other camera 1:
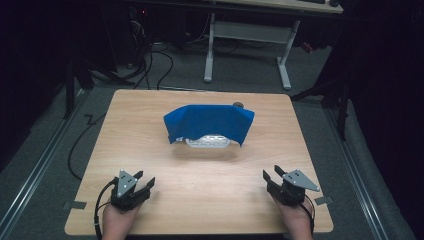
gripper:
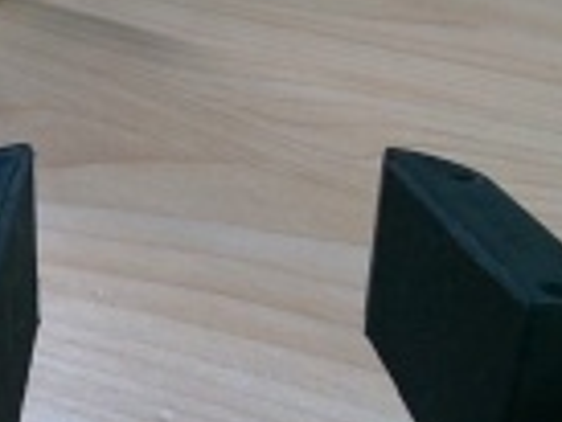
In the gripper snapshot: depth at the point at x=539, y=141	25.9 centimetres
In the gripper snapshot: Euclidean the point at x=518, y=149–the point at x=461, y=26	5.9 centimetres
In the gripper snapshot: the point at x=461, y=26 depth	29.6 centimetres
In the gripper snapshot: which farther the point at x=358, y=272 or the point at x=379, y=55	the point at x=379, y=55
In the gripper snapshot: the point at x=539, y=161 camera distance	25.3 centimetres
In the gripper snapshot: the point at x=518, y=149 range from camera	25.5 centimetres
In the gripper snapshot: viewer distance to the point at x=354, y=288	20.9 centimetres
